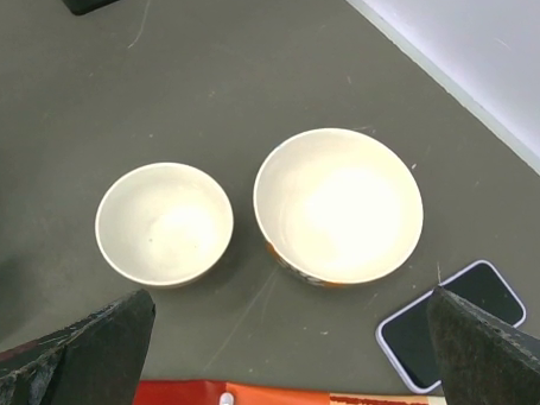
(1) Fingertips to the small bowl at column 164, row 222: how far? In centimeters, please.
Solution: 32.8
